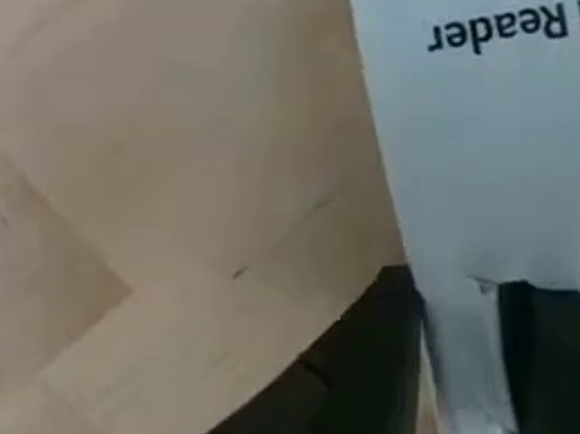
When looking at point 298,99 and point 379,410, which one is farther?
point 298,99

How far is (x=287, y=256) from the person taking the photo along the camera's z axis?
104 millimetres

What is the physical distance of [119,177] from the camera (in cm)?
10.4

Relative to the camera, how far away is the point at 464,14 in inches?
3.38

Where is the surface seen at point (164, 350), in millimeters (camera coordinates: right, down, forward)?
(-17, 19, 109)

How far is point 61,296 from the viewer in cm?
10.9

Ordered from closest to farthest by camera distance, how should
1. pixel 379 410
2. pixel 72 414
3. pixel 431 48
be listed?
pixel 379 410, pixel 431 48, pixel 72 414

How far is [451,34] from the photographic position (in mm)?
86

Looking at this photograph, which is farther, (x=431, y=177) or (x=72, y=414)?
(x=72, y=414)

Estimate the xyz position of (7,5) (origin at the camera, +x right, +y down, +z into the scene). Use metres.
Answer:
(-0.036, -0.028, 0.100)

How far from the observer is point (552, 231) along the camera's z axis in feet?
0.29

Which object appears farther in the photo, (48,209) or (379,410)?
(48,209)

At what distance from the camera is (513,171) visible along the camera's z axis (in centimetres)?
8.9

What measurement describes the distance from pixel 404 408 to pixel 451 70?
40 millimetres

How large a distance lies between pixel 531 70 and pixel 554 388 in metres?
0.04

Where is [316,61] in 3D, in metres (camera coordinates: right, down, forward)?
(0.004, -0.021, 0.097)

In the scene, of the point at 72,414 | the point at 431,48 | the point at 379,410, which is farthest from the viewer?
the point at 72,414

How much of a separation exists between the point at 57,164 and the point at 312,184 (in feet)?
0.11

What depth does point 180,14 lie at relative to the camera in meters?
0.10

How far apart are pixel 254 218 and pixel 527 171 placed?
3.8 centimetres

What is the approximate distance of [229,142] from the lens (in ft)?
0.33

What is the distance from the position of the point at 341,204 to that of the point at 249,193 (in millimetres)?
13

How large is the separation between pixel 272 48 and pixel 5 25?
0.04 m
